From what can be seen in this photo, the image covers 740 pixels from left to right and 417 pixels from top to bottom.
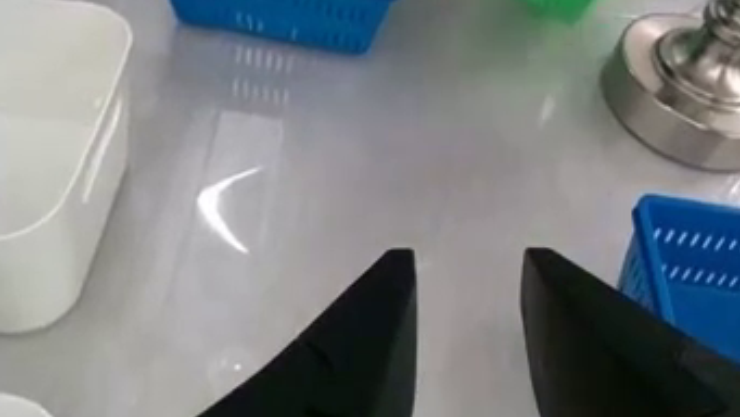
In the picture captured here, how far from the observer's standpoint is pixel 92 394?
31.1 cm

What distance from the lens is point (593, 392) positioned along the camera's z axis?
0.077m

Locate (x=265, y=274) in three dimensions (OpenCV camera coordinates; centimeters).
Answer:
(-5.1, 3.2, 35.9)

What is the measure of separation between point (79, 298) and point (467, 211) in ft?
0.668

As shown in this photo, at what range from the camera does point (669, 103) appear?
44.5 cm

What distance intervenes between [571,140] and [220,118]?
0.221 meters

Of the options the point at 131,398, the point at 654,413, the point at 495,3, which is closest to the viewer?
the point at 654,413

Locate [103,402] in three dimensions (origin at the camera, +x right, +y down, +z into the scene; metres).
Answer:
(-0.111, 0.081, 0.310)

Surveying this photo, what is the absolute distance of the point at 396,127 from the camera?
43.7 cm

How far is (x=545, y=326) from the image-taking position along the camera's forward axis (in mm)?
93

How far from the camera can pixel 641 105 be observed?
455 millimetres

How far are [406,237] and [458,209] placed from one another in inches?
1.51

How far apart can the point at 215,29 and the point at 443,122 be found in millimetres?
162

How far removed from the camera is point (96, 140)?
11.74 inches

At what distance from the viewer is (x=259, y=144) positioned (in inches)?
16.23

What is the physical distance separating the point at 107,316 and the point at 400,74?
237 mm

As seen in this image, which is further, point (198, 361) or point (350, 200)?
point (350, 200)

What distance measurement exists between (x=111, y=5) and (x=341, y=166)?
0.639ft

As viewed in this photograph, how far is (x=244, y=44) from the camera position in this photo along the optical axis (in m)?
0.464

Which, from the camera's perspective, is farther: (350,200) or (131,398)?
(350,200)

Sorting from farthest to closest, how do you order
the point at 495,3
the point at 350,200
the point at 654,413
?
the point at 495,3
the point at 350,200
the point at 654,413

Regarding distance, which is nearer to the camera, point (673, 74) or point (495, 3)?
point (673, 74)

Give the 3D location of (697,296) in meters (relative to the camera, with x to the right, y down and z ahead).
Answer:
(0.179, 0.048, 0.378)
